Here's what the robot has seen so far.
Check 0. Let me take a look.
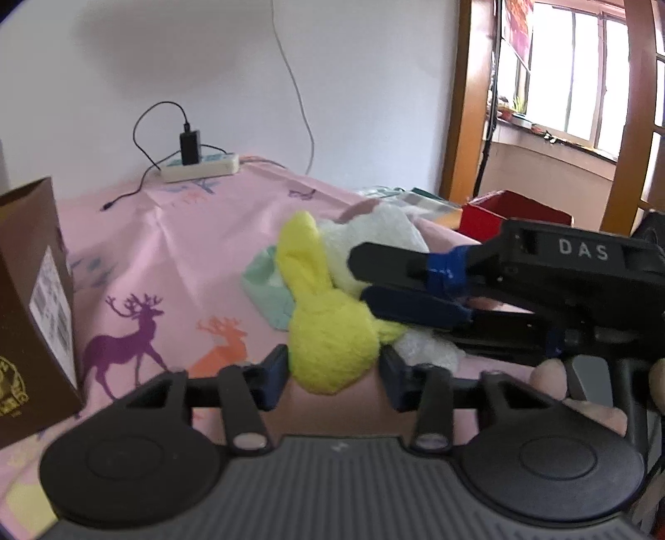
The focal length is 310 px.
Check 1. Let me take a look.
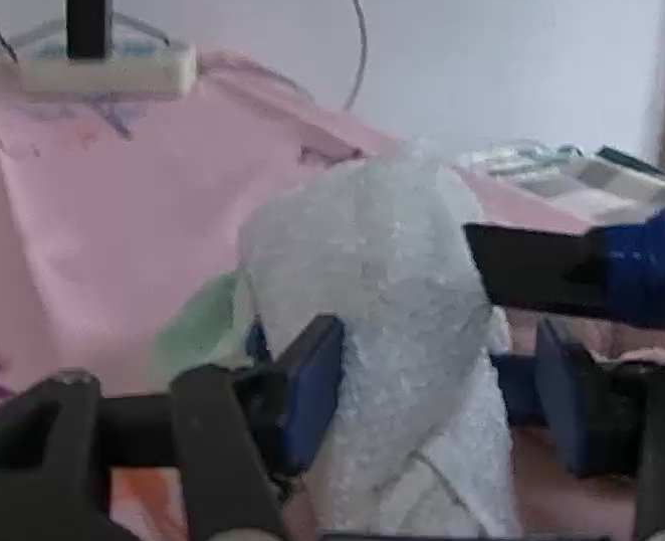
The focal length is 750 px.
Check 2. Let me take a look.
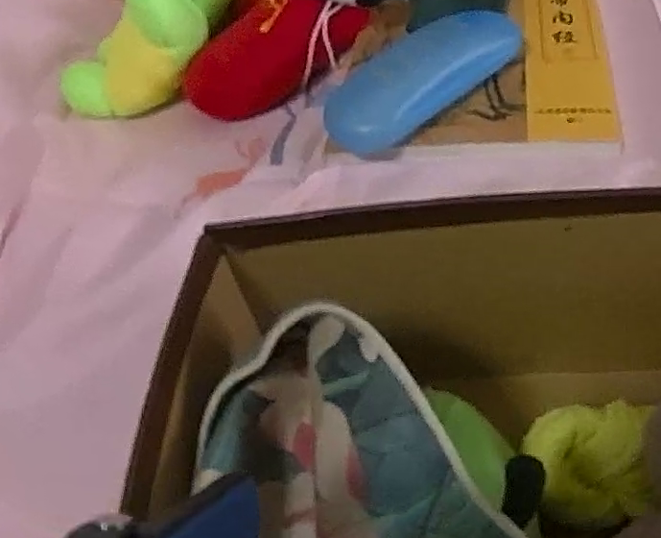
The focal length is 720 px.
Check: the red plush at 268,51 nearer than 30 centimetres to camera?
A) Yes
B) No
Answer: B
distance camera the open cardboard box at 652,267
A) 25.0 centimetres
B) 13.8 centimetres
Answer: A
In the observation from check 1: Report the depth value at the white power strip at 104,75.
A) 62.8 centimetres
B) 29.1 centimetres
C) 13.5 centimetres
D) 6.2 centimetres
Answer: A
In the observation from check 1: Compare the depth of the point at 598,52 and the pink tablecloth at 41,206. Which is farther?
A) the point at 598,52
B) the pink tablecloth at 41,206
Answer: A
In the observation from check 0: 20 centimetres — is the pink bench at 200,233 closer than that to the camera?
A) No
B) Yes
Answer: A
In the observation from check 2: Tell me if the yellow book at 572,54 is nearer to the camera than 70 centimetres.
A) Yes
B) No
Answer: A
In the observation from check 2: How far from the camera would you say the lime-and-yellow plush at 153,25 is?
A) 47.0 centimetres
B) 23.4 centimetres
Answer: A
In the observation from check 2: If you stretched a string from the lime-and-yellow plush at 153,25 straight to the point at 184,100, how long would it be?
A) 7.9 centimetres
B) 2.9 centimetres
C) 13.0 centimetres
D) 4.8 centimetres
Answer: A
